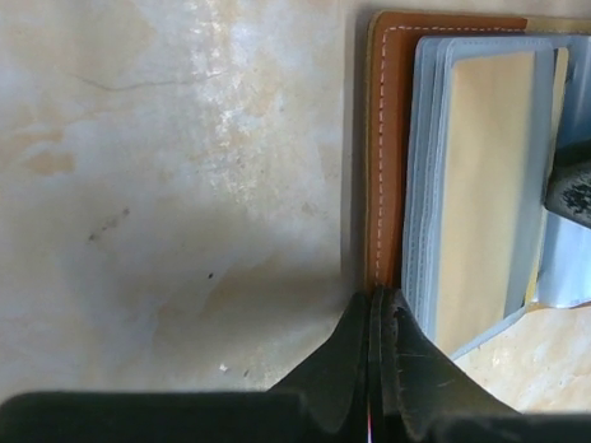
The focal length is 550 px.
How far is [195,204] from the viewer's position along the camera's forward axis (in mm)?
119

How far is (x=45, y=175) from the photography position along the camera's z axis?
104 mm

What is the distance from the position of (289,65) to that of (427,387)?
0.243 ft

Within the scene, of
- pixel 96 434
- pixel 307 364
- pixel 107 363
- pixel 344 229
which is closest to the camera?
pixel 96 434

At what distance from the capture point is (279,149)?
12.6cm

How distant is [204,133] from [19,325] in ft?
0.16

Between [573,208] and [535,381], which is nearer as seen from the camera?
[573,208]

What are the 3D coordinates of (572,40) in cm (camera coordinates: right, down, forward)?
(8.0, -5.3, 15.1)

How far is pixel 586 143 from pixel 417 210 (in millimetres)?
65

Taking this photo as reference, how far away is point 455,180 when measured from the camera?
14.0 cm

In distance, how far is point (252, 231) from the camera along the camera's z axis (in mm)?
128

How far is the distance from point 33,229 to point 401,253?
0.275ft

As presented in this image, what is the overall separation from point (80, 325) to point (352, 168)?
0.07m

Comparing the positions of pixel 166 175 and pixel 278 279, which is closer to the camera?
pixel 166 175

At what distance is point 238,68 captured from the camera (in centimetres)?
11.5

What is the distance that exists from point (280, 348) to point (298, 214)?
0.118 ft

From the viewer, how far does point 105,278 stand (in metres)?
0.11

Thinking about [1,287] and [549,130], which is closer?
[1,287]

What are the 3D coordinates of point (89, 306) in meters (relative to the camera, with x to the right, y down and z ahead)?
(-0.040, 0.017, 0.115)

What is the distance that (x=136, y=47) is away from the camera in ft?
0.34

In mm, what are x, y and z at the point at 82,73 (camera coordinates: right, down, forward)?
(-36, -26, 101)

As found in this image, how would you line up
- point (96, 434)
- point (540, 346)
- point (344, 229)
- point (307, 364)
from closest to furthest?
1. point (96, 434)
2. point (307, 364)
3. point (344, 229)
4. point (540, 346)

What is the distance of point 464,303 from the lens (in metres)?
0.16
